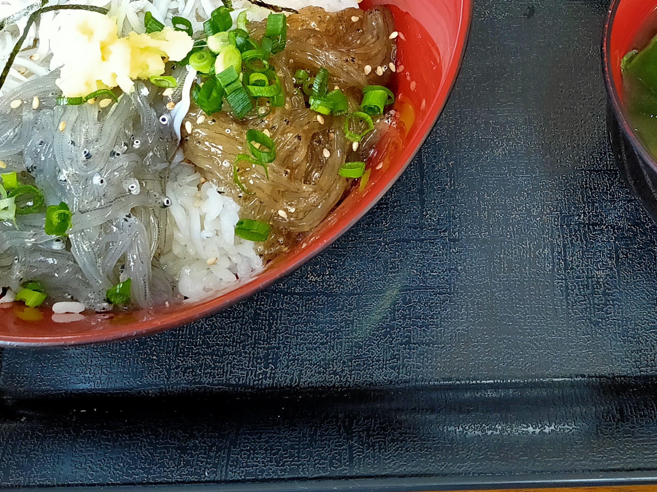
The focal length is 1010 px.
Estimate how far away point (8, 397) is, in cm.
28.3
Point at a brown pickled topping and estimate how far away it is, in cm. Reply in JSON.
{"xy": [300, 125], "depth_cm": 28.3}
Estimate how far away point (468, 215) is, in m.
0.31
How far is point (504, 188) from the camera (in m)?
0.31
